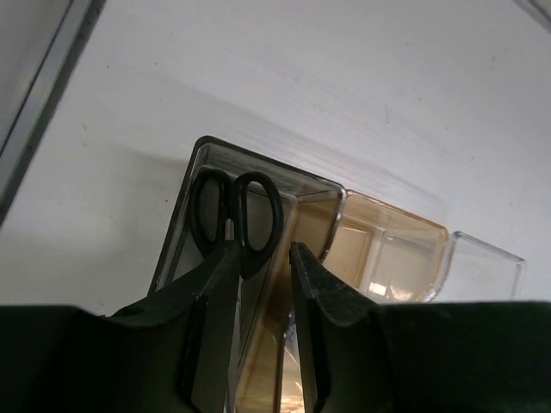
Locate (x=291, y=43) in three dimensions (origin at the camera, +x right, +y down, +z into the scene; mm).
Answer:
(10, -119, 238)

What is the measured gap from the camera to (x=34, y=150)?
0.187 meters

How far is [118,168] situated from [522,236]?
0.358 metres

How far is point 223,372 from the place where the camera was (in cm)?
11.5

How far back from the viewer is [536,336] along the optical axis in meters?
0.032

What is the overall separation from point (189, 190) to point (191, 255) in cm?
4.2

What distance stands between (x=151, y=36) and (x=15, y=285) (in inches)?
6.49

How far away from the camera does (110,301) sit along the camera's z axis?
20.1 centimetres

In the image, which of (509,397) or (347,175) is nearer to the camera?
(509,397)

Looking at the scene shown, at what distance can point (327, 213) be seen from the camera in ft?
0.603

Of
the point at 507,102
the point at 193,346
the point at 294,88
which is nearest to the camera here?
the point at 193,346

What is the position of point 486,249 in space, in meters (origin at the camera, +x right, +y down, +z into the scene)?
(0.192, 0.035, 0.307)

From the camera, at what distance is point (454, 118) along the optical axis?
291 millimetres

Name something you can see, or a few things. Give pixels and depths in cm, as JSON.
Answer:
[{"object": "smoky dark cup", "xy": [185, 232], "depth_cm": 21.2}, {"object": "black-handled scissors", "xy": [237, 216], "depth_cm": 18.6}]

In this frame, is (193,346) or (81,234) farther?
(81,234)

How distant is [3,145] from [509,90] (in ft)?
1.313

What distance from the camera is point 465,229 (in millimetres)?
298

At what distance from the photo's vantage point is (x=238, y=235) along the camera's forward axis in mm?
186
